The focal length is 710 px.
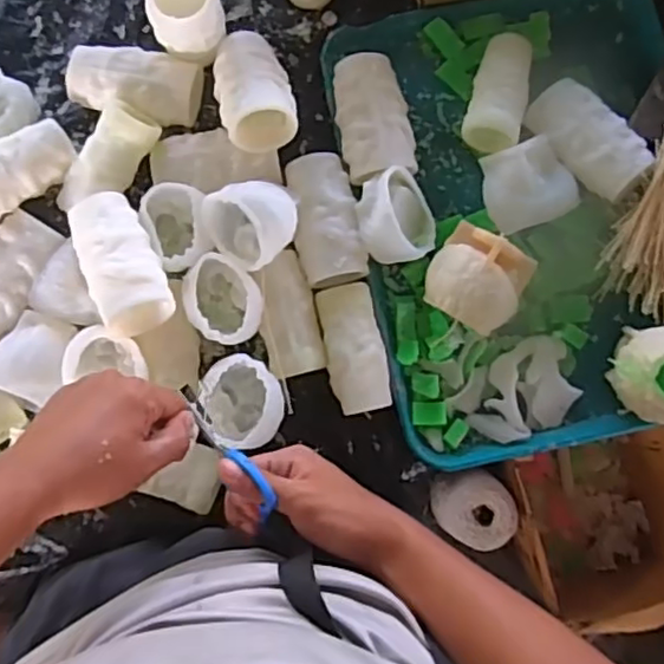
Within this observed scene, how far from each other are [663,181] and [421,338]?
10.05 inches

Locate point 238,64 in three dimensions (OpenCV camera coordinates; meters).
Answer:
(-0.086, -0.245, 0.621)

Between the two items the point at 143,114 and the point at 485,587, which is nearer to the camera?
the point at 485,587

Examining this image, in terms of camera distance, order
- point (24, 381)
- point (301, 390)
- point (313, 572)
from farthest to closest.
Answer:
point (301, 390) > point (24, 381) > point (313, 572)

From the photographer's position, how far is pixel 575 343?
2.177 feet

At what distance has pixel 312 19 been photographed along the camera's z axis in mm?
687

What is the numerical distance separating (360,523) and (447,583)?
67 mm

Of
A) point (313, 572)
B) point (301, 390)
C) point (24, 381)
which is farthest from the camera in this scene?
point (301, 390)

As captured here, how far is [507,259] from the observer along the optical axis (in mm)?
621

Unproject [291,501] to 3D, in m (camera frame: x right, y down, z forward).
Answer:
(-0.028, 0.112, 0.505)

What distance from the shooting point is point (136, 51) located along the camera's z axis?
0.64 m

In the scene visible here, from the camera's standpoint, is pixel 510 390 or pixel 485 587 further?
pixel 510 390

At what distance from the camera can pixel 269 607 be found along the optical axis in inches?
18.38

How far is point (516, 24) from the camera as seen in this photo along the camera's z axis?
26.86 inches

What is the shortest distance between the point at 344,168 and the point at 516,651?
0.41m

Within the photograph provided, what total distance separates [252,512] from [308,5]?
474 mm

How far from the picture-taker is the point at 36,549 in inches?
25.87

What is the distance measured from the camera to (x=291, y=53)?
69.5 cm

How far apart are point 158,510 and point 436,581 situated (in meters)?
0.28

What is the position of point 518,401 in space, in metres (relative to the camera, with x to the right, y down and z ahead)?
(0.171, 0.060, 0.665)

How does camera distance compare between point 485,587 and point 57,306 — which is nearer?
point 485,587

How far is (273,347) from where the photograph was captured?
638 millimetres

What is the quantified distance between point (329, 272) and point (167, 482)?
22.6 cm
